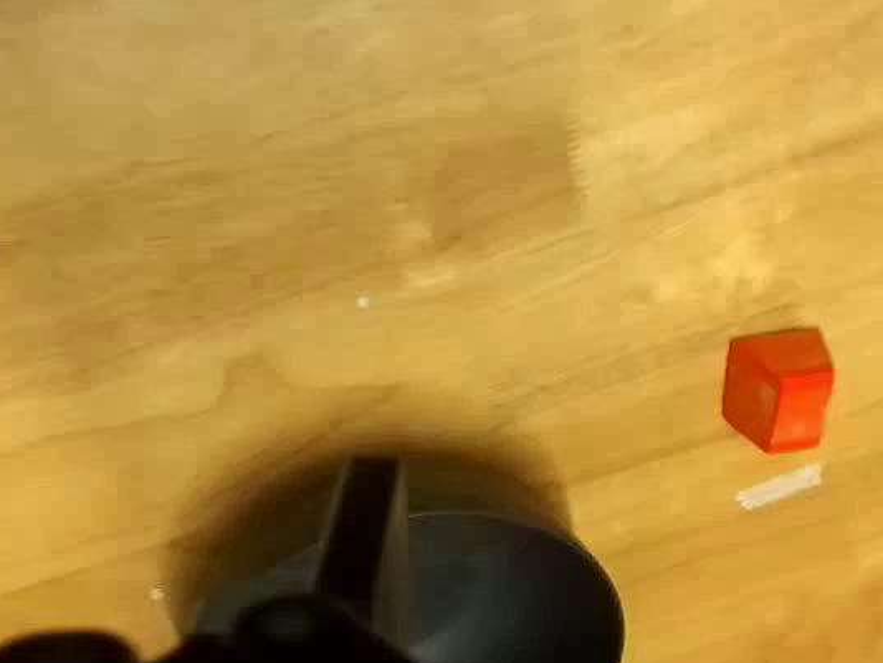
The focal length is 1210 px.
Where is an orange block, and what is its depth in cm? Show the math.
Pixel: (774, 389)
Opposite edges: (777, 333), (777, 452)
Size in pixels = 452 − 333 = 119 px
True size ≈ 4.8 cm
Depth = focal length × true size ÷ size in pixels = 1210 × 4.8 ÷ 119 = 48.8 cm
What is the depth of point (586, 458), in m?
0.510
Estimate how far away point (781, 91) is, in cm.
43.8
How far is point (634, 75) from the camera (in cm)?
42.0
